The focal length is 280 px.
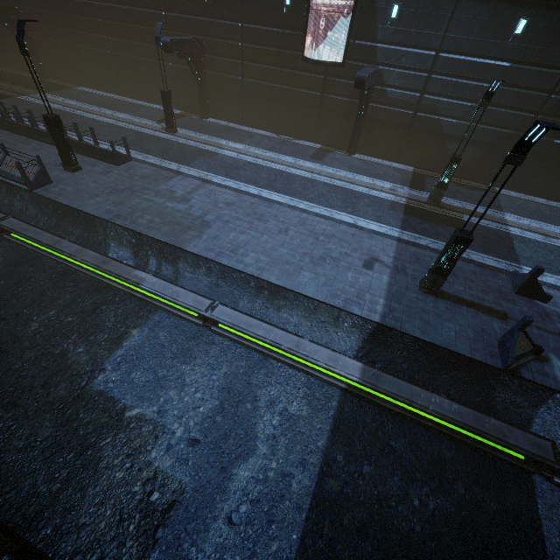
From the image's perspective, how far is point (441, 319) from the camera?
9258 mm

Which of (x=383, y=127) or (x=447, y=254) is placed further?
(x=383, y=127)

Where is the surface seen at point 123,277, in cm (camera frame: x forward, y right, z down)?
(977, -545, -8)

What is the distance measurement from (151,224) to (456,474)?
12911mm

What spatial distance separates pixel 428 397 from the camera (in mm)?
7652

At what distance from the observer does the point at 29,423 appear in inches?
274

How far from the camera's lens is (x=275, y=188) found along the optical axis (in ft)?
48.8

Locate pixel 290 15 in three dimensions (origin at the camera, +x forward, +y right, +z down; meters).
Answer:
(16.72, 0.60, -15.80)

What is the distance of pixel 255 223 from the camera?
40.4ft

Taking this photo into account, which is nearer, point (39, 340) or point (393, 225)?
point (39, 340)

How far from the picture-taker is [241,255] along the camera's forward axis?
10648 mm

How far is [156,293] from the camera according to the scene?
30.9 ft

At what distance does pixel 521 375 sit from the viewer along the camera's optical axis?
26.2 ft

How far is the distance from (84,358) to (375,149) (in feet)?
65.8

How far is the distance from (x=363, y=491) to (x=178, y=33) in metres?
27.4

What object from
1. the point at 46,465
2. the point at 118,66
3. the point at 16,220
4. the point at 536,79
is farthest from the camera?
the point at 118,66

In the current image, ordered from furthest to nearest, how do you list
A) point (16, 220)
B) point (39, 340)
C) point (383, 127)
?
point (383, 127) → point (16, 220) → point (39, 340)

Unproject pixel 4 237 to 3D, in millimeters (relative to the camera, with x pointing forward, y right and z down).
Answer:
(11562, -11364, -1752)

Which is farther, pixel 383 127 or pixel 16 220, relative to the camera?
pixel 383 127

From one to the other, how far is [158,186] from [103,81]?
19308mm

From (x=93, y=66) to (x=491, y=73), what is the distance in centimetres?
2976

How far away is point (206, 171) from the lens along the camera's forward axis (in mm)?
15609

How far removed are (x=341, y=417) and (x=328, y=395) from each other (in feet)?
2.19
